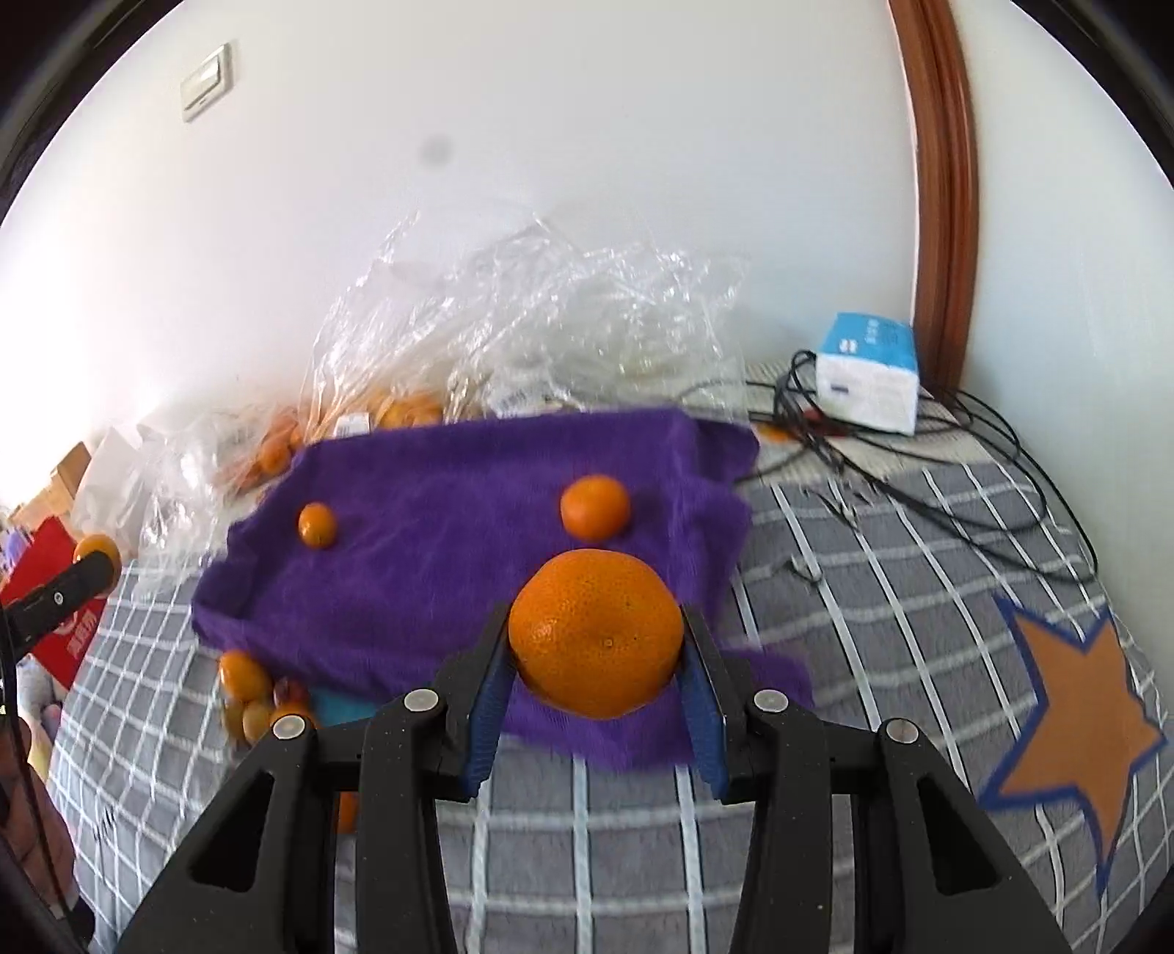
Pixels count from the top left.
Query: Which way does the orange at <596, 627> have to go in the picture to reach the blue-and-white box at <866, 362>? Up or down?
[A] down [B] up
Result: B
Query: Based on the photo, is the orange at <596, 627> too wide to grip with fingers that open to 2 cm?
[A] No [B] Yes
Result: B
Query: From the blue-and-white box at <866, 362>, is the cloth at <446, 514> down or up in the frame?
[A] up [B] down
Result: B
Query: I need the blue-and-white box at <866, 362> at the cloth at <446, 514>. Do I move it left or right in the picture?
[A] left [B] right
Result: A
